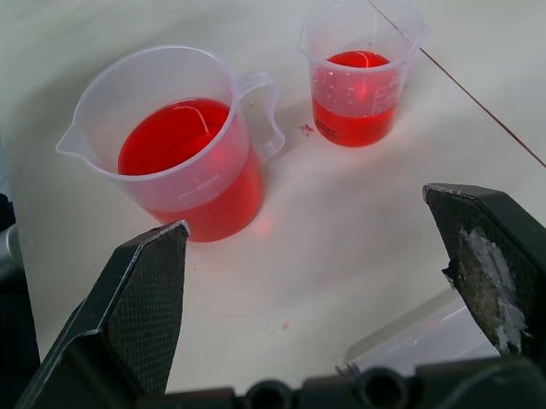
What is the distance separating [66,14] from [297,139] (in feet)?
1.033

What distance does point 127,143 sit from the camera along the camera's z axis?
0.749ft

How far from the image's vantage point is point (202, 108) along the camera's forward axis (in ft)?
0.773

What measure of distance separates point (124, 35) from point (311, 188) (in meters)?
0.262

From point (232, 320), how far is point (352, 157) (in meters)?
0.142

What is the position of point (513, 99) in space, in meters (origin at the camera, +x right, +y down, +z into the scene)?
(0.180, -0.079, 0.269)

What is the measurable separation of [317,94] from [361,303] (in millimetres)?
141

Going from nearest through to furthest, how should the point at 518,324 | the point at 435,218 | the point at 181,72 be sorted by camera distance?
the point at 518,324
the point at 435,218
the point at 181,72

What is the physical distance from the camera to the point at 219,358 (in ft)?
0.724

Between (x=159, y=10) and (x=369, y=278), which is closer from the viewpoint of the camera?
(x=369, y=278)

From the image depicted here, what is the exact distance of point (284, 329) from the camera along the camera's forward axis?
22.3cm

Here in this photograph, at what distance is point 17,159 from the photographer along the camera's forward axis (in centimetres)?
31.8

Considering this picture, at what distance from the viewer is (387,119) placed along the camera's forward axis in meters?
0.257

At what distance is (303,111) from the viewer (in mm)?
294

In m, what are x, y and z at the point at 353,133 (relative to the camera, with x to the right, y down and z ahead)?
(0.058, -0.051, 0.260)

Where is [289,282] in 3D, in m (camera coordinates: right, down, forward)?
(0.010, 0.050, 0.236)

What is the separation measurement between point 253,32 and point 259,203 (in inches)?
6.96

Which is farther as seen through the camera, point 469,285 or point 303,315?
point 303,315

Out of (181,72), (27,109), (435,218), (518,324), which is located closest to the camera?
(518,324)

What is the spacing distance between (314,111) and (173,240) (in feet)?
0.671

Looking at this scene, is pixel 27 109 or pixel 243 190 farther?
pixel 27 109

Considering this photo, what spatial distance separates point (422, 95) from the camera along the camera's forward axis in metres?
0.282

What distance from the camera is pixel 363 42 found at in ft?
0.956
